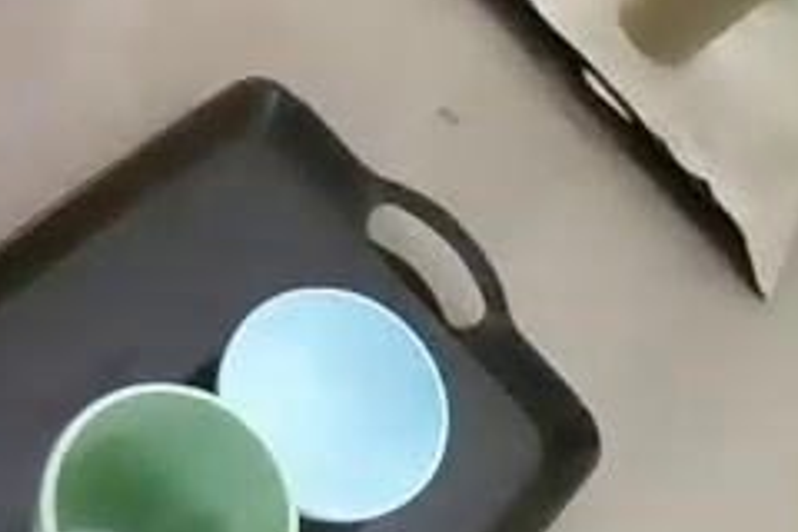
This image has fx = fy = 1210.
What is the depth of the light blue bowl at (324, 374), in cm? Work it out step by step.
Actual span ≈ 11.2 cm
Edge pixels: (274, 300), (409, 497)
Apparent span = sqrt((409 - 274)^2 + (497 - 300)^2) = 239 px
Depth = focal length * actual span / apparent span = 1210 * 11.2 / 239 = 56.7 cm
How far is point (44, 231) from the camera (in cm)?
54.5
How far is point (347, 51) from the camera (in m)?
0.72
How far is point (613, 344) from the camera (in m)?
0.73
